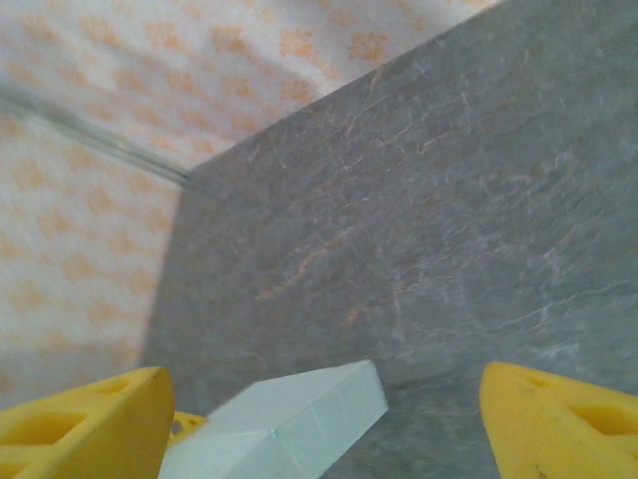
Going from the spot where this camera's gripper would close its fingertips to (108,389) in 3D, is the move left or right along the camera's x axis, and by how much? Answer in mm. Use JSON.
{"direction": "left", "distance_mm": 45}

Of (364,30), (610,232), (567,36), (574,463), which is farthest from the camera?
(364,30)

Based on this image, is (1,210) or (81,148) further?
(81,148)

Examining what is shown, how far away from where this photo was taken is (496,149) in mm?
371

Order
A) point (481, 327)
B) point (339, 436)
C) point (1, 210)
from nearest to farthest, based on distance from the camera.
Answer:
point (339, 436) < point (481, 327) < point (1, 210)

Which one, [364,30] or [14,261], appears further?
[14,261]

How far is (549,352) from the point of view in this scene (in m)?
0.288

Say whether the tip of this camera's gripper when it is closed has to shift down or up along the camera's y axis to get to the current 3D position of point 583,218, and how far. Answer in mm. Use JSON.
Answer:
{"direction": "up", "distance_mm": 49}

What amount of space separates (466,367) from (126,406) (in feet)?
1.014

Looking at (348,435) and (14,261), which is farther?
(14,261)

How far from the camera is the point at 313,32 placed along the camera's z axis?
497 millimetres

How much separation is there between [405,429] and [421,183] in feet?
0.803

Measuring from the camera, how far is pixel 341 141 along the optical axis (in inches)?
21.37

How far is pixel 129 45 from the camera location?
560mm

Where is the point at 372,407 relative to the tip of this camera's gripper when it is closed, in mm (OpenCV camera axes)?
(35, 88, 185)

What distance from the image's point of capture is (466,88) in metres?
0.419

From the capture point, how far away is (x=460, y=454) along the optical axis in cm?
30.9

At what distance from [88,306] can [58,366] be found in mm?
115

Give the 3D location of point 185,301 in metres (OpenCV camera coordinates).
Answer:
(-0.254, 0.121, 0.720)

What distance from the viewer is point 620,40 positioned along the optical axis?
1.058 ft

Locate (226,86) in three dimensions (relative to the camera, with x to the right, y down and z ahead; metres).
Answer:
(-0.153, -0.238, 0.617)

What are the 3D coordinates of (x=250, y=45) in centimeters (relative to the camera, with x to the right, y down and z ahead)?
(-9.9, -26.2, 53.2)

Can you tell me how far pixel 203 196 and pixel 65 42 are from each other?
0.340m

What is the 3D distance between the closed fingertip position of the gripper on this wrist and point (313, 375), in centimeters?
24.0

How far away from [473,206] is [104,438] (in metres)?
0.358

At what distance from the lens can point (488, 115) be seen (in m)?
0.389

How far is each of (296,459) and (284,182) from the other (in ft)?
1.448
